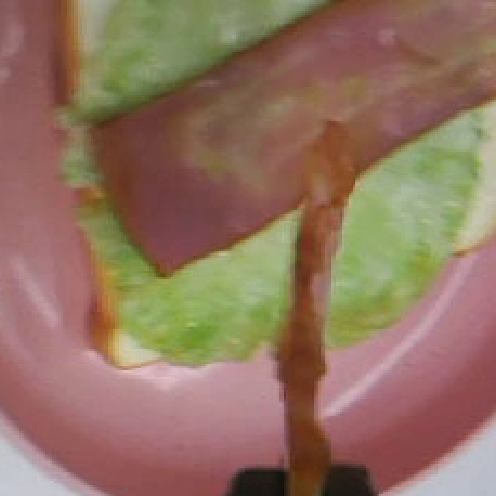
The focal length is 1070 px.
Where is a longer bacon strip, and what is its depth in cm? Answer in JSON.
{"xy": [202, 165], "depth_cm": 25.4}
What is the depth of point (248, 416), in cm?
30.6
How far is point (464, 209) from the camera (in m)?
0.297
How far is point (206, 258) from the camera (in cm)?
26.4
